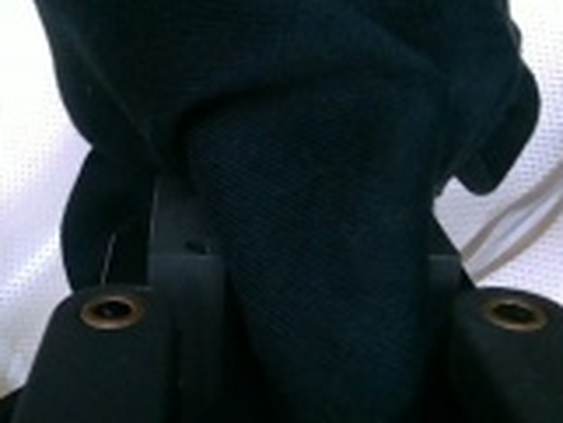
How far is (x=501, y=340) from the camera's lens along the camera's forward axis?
78 millimetres

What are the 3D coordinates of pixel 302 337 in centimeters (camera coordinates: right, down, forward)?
(0.2, 1.3, 8.1)

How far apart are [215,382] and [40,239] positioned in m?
0.325

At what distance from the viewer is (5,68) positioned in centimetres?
39.5

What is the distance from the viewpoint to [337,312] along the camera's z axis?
81 millimetres

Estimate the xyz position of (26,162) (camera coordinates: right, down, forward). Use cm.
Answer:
(-13.5, -2.6, 39.1)

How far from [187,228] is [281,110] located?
1.9cm

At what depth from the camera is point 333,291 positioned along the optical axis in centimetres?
8.1

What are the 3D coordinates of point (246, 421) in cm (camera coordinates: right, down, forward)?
(-0.4, 2.4, 8.6)

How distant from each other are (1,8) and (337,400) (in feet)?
1.243

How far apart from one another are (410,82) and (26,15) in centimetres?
36.1

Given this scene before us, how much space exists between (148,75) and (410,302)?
39 mm

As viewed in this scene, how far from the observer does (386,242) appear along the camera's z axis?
0.267 feet

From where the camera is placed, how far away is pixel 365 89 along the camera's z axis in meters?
0.083

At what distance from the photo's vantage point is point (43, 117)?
0.393m

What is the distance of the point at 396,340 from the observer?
0.080 metres

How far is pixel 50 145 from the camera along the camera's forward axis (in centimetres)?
39.2

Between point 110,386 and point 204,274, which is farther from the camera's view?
point 204,274
